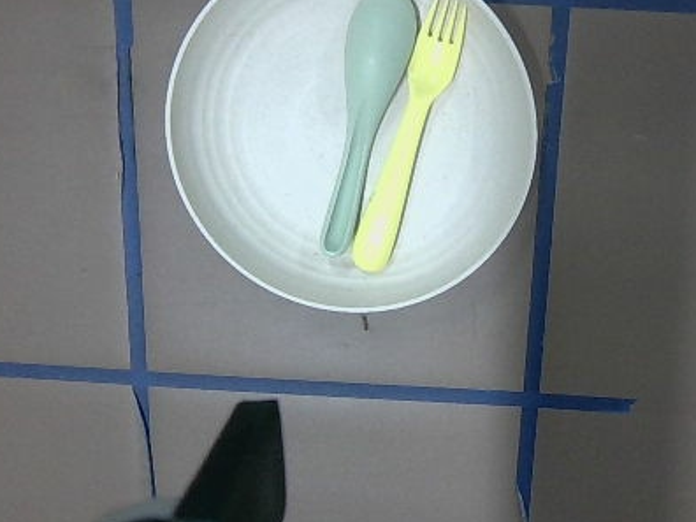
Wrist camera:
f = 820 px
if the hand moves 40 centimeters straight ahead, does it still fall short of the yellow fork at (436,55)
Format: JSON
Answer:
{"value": false}
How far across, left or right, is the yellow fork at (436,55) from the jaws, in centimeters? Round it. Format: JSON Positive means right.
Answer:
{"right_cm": -3}
